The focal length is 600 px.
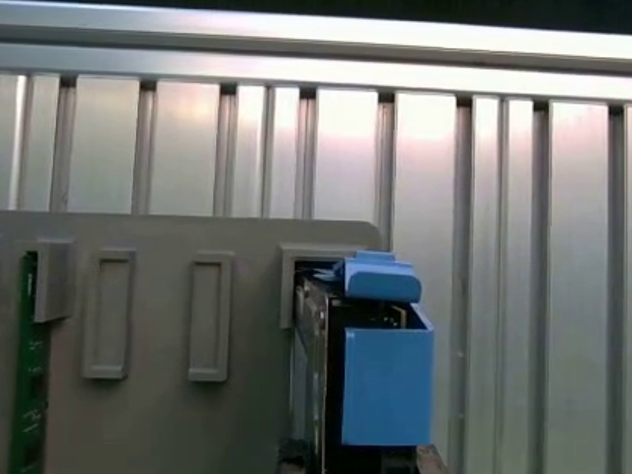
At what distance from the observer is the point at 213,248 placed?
282 millimetres

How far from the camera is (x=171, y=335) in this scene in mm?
280

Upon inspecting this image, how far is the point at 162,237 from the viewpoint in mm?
282

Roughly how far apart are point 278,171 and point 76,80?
0.11 m

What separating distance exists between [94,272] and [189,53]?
11.6 cm

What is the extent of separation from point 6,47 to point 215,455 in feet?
0.73

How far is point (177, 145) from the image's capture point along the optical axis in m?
0.29

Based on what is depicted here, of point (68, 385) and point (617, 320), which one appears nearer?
point (68, 385)

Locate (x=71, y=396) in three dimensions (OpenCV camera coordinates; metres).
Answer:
(-0.113, 0.074, 0.280)

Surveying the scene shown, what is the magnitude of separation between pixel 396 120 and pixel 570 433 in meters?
0.18

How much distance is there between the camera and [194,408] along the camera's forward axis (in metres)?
0.28

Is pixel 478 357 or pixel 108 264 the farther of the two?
pixel 478 357

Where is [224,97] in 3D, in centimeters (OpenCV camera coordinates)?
(-4.6, -7.0, 29.7)

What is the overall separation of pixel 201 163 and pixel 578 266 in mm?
196

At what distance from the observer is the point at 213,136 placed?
29.3 cm

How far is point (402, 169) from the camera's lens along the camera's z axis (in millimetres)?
299

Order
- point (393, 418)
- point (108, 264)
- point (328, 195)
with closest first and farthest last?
point (393, 418)
point (108, 264)
point (328, 195)

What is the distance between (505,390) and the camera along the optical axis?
29.9cm

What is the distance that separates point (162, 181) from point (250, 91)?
0.06 meters

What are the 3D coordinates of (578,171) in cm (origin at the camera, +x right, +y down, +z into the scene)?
(13.4, -3.4, 30.3)

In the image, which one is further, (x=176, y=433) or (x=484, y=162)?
(x=484, y=162)

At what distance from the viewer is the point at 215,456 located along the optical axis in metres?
0.28

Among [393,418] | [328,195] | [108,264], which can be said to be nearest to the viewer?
[393,418]
